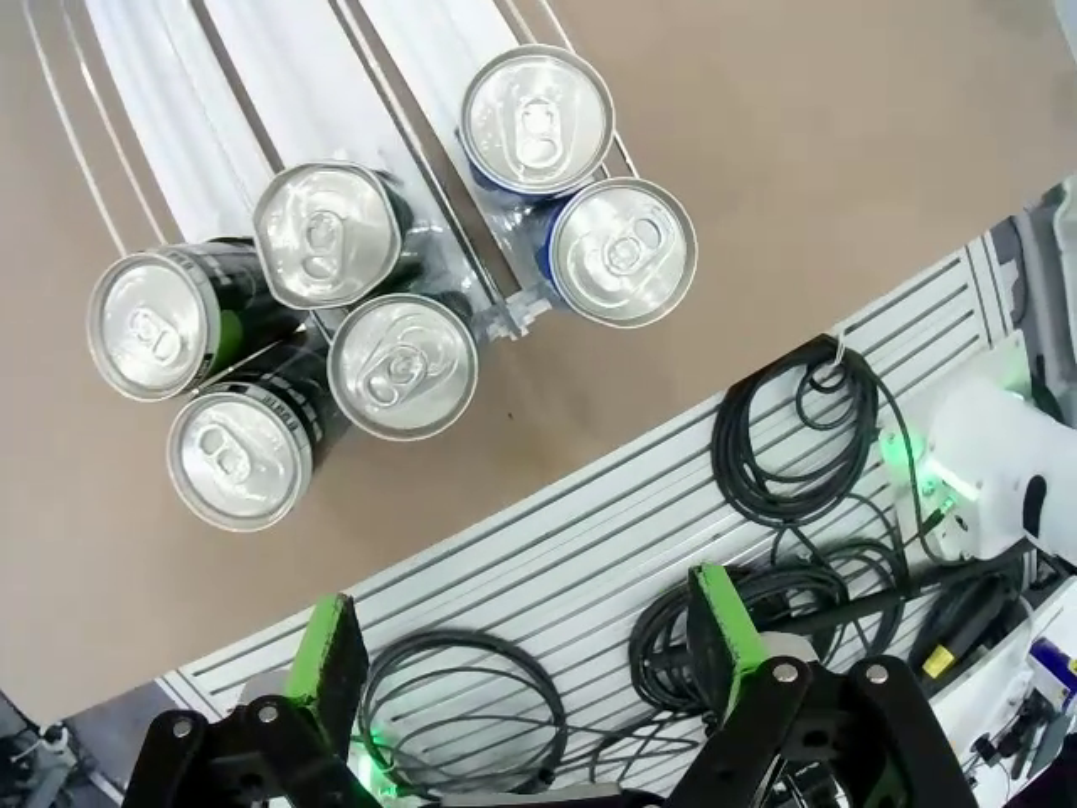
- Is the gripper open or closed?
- The gripper is open, with its two fingers spread apart.
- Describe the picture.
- Seen from above, six drink cans stand at the end of a white rack on a brown surface, with coiled black cables on a ridged metal panel and a green-tipped gripper below.
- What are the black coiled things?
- Bundles of black cable
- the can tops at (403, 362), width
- 5.1 centimeters
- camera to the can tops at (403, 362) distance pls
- 20.2 centimeters
